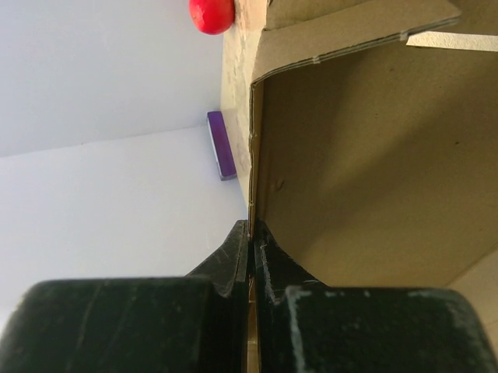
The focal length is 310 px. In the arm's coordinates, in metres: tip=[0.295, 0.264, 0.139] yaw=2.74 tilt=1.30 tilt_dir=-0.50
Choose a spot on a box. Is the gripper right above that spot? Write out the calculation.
Box: at (363, 132)
Where the gripper would land: (385, 199)
Gap right in the image ≈ -0.014 m
Gap up in the image ≈ 0.035 m
Image right, in the arm's axes = (cos(yaw), sin(yaw)) = (cos(2.74), sin(2.74)) = (-0.920, 0.391)
Image up, in the arm's axes = (-sin(yaw), cos(yaw)) = (-0.391, -0.920)
Move = gap right · image right + gap up · image up = -0.014 · (-0.920, 0.391) + 0.035 · (-0.391, -0.920) = (-0.001, -0.038) m
Target = tip + move = (0.295, 0.264) + (-0.001, -0.038) = (0.294, 0.226) m
Distance to move = √((-0.001)² + (-0.038)²) = 0.038 m
Lined up (within 0.02 m)? 0.038 ≥ 0.02, so no
